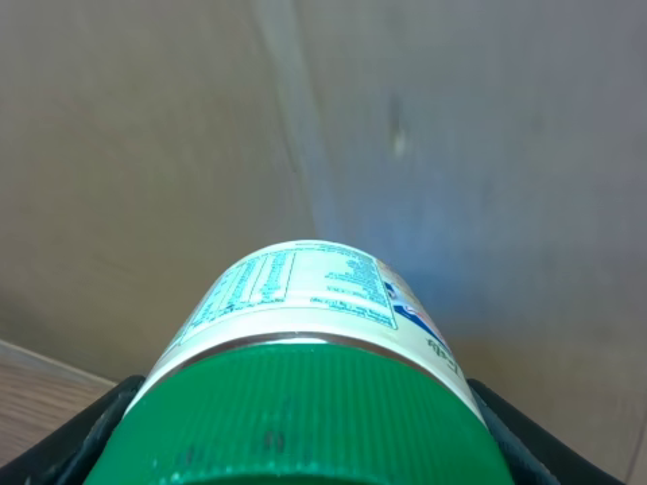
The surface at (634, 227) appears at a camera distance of 15 cm.
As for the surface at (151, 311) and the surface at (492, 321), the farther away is the surface at (151, 311).
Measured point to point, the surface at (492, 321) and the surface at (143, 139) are 18 cm apart.
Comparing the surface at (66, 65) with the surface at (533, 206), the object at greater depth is the surface at (66, 65).
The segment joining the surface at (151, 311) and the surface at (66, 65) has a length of 17 cm.
